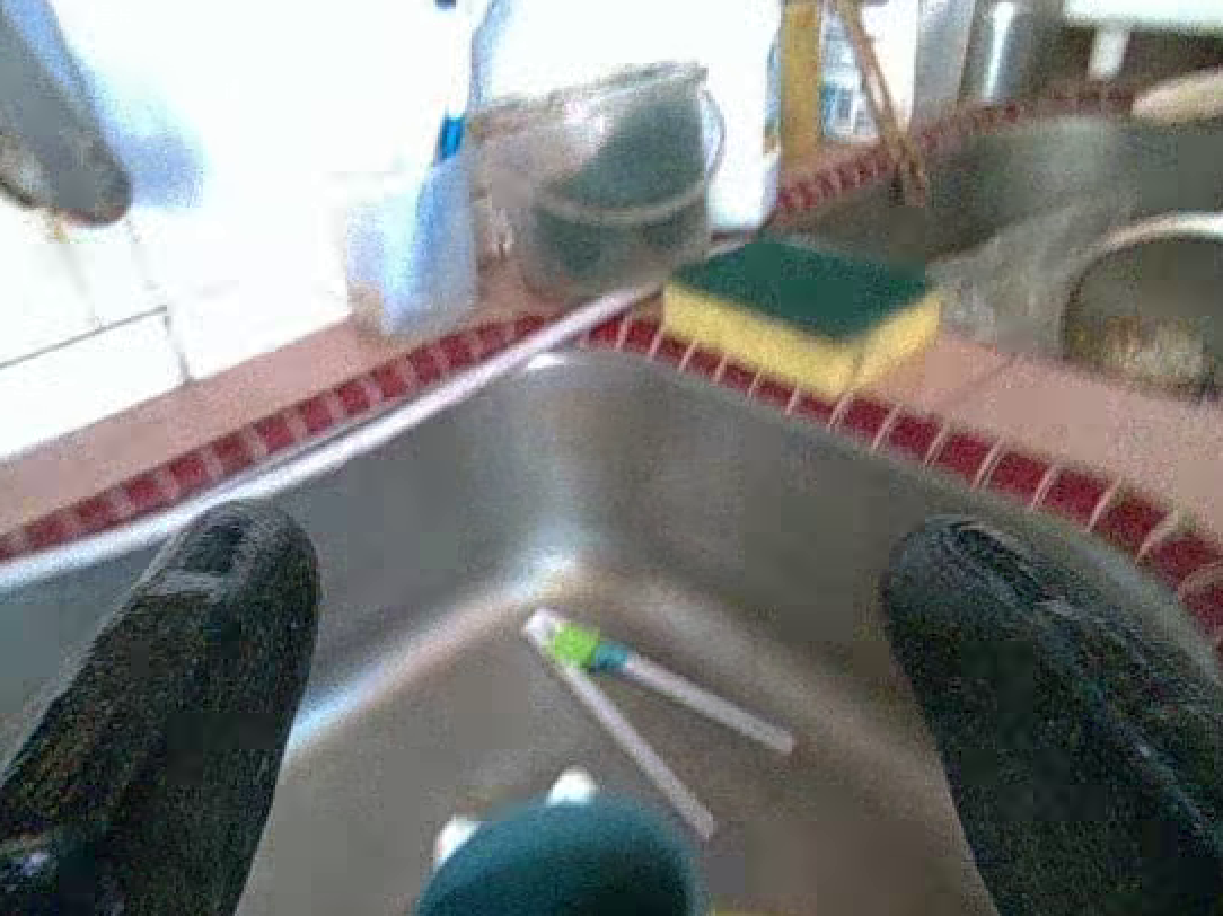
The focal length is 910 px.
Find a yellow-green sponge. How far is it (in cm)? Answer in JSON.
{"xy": [826, 321], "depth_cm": 35.0}
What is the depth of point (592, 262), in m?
0.41
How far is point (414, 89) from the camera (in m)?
0.38
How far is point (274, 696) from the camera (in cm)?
8.6
